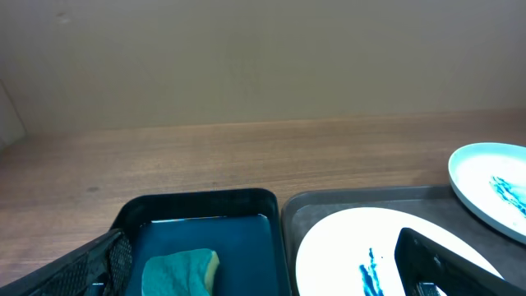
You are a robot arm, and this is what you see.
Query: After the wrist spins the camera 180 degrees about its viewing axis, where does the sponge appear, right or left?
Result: right
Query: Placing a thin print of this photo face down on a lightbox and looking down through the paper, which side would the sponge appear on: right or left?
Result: right
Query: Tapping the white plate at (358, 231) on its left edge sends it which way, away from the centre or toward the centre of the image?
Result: away from the centre
